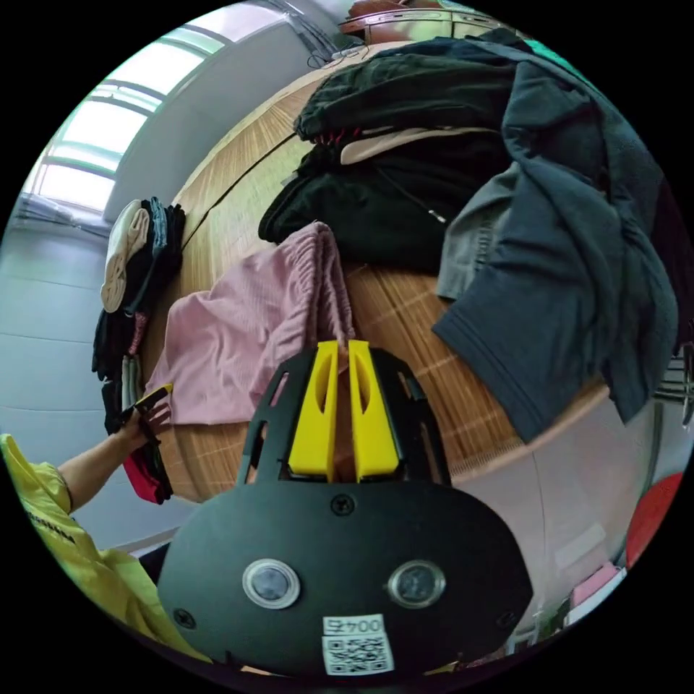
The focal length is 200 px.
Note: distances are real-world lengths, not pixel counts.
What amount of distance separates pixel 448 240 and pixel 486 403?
187 mm

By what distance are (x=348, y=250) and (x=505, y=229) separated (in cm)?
19.6

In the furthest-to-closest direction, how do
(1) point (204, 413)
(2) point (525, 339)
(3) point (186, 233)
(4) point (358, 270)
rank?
1. (3) point (186, 233)
2. (1) point (204, 413)
3. (4) point (358, 270)
4. (2) point (525, 339)

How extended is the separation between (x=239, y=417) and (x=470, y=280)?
40.8cm

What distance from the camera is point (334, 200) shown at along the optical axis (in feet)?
0.843

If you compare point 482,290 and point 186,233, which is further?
point 186,233

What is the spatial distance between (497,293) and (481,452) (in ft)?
0.568

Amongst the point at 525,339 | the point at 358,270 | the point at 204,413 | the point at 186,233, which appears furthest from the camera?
the point at 186,233

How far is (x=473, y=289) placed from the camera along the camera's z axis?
0.590 feet

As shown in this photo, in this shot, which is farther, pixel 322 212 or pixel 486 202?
pixel 322 212

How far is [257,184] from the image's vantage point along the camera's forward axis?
0.393 meters

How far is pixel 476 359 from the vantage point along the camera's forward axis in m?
0.180

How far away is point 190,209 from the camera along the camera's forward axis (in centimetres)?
59.9

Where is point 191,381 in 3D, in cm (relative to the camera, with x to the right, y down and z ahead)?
(-37.4, 6.6, 39.7)

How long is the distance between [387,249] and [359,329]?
10.7cm

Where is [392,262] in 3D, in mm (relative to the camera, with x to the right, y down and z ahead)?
(55, -113, 234)

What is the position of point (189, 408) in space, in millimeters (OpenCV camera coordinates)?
(-394, 137, 401)

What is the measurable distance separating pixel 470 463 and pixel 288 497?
231 millimetres

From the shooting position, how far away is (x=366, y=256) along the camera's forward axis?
24.6 centimetres

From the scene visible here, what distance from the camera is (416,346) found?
8.91 inches

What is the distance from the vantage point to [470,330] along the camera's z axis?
18.2cm

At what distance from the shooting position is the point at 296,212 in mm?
274

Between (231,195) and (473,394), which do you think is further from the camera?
(231,195)
